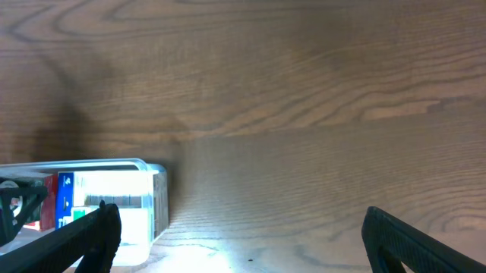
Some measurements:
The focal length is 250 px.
tool tip to the container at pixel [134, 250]	31 cm
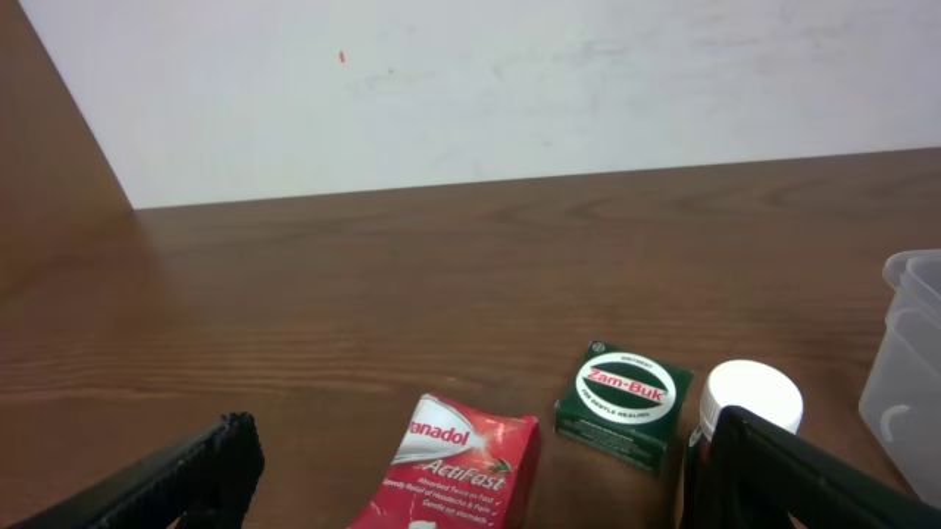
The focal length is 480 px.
tool tip to the red Panadol packet	15 cm
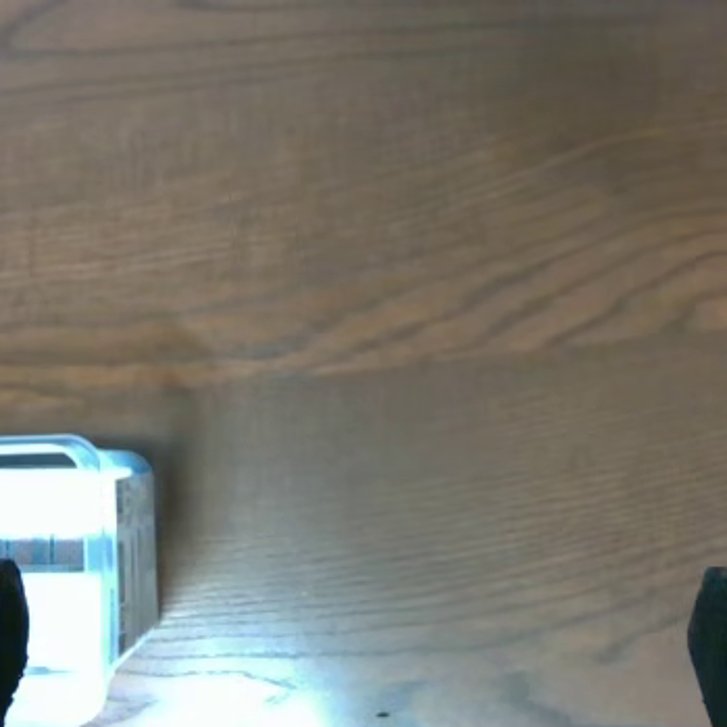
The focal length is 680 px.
tool tip to the container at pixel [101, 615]	28 cm
